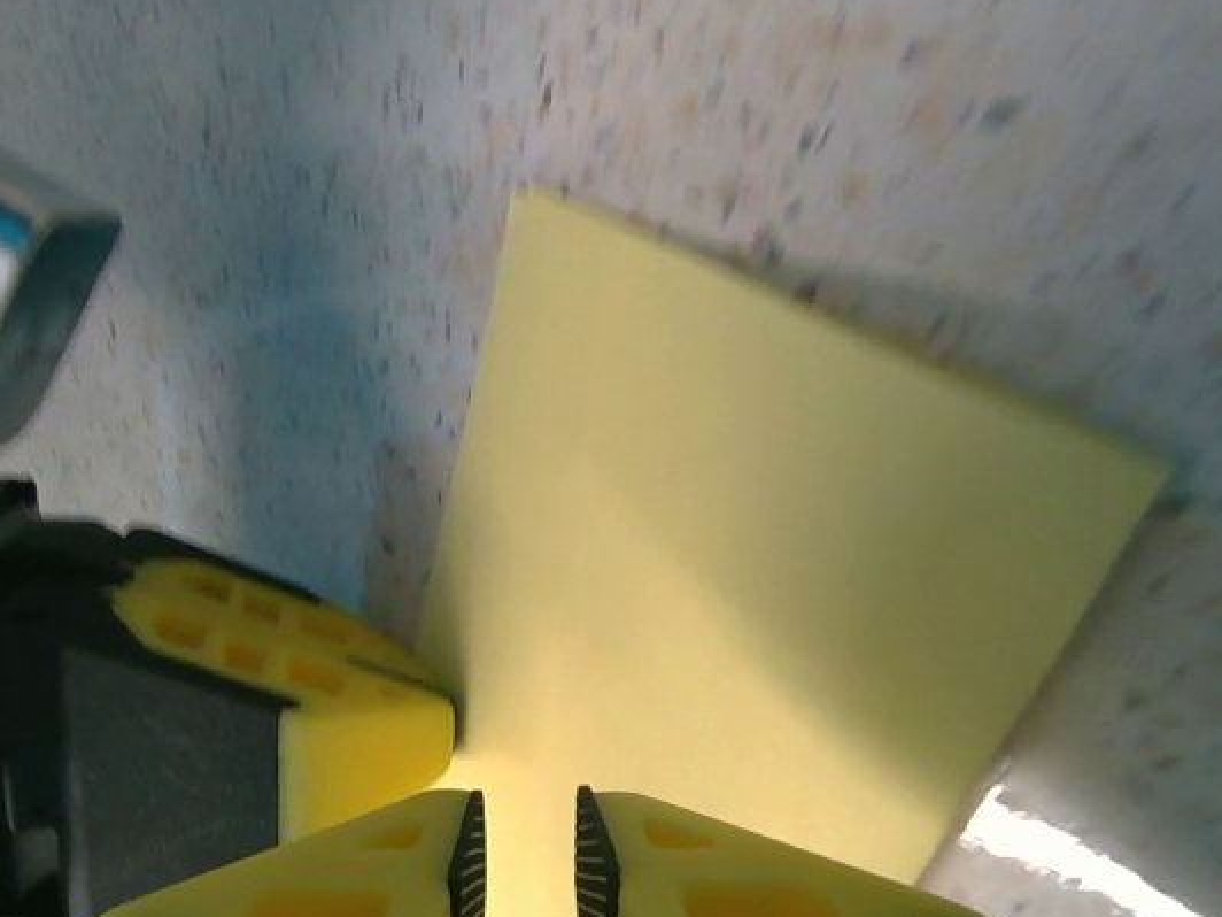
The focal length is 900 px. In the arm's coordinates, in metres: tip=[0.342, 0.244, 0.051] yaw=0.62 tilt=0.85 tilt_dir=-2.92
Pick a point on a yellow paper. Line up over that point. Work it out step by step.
Yellow paper: at (768, 568)
Where the gripper would land: (753, 718)
Offset right in the image ≈ 0.002 m
Offset up in the image ≈ 0.021 m
Image right, in the arm's axes = (cos(yaw), sin(yaw)) = (cos(0.62), sin(0.62)) = (0.814, 0.581)
Image up, in the arm's axes = (-sin(yaw), cos(yaw)) = (-0.581, 0.814)
Move = offset right * image right + offset up * image up = 0.002 * (0.814, 0.581) + 0.021 * (-0.581, 0.814) = (-0.011, 0.018) m
New position = tip + move = (0.342, 0.244) + (-0.011, 0.018) = (0.331, 0.262) m
Length of the move = sqrt((-0.011)^2 + 0.018^2) = 0.021 m
Lined up already (within 0.02 m)? 0.021 >= 0.02, so no
